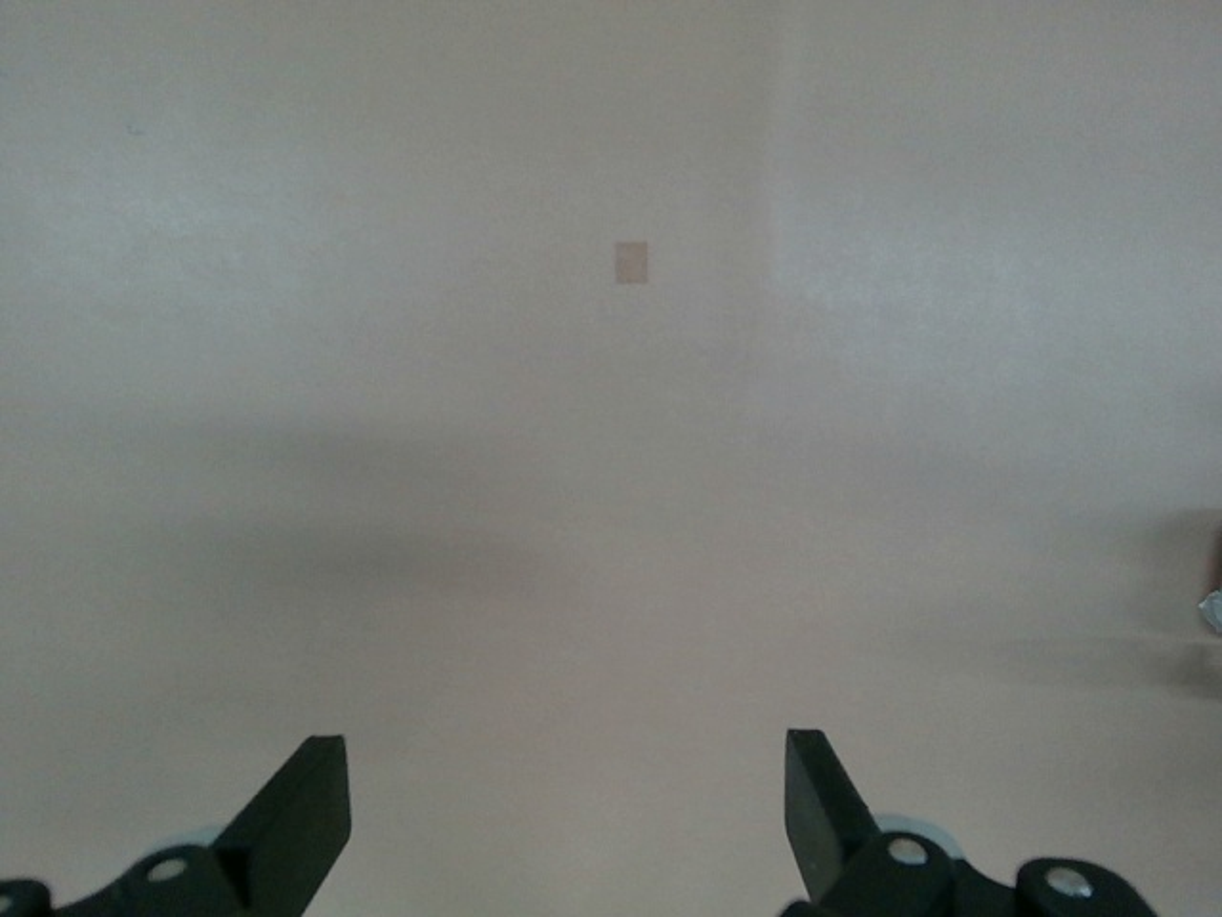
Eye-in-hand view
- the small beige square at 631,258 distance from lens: 54 cm.
